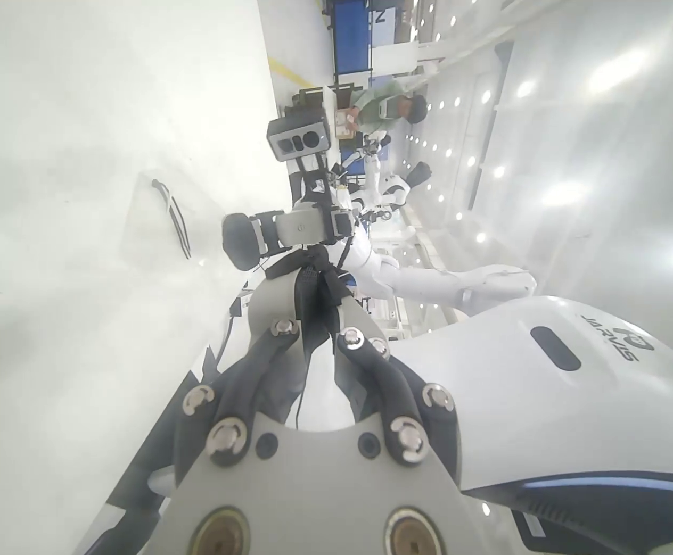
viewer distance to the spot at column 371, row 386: 7.7 cm
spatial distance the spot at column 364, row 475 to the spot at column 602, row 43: 604.1 cm
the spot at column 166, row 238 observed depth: 27.2 cm
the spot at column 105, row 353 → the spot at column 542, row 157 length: 594.5 cm
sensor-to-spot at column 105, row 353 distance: 20.5 cm
